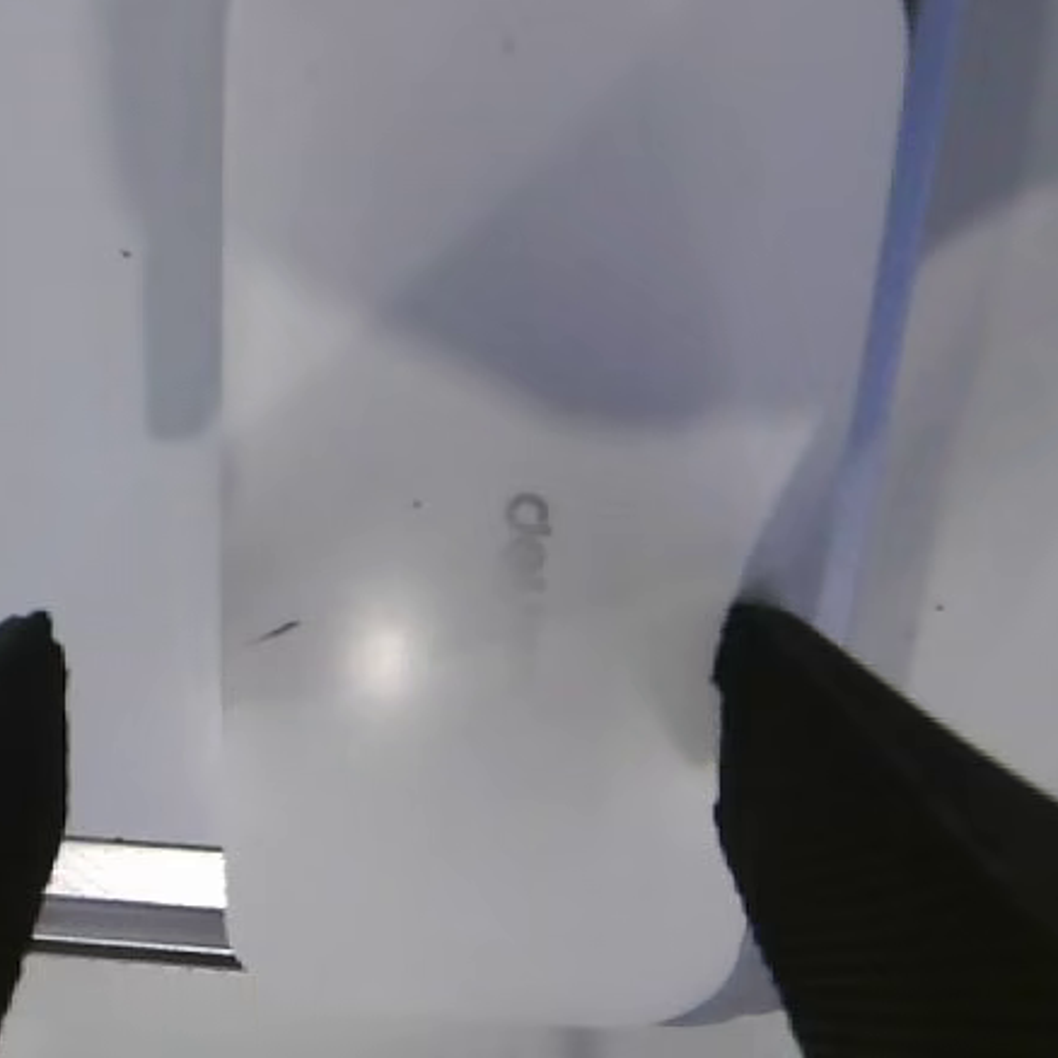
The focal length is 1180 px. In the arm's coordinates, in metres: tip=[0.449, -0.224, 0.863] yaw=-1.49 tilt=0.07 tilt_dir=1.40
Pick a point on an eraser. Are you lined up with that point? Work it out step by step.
Eraser: at (549, 382)
Spot straight below the gripper: (391, 646)
Gap right in the picture ≈ 0.015 m
Gap up in the picture ≈ 0.030 m
Picture right, in the arm's axes = (cos(yaw), sin(yaw)) = (cos(-1.49), sin(-1.49)) = (0.081, -0.997)
Picture up, in the arm's axes = (-sin(yaw), cos(yaw)) = (0.997, 0.081)
Move = gap right * picture right + gap up * picture up = 0.015 * (0.081, -0.997) + 0.030 * (0.997, 0.081) = (0.031, -0.013) m
Goal = tip + move = (0.449, -0.224) + (0.031, -0.013) = (0.480, -0.237) m
Length of the move = sqrt(0.031^2 + (-0.013)^2) = 0.034 m
Lined up (within 0.02 m)? 0.034 >= 0.02, so no
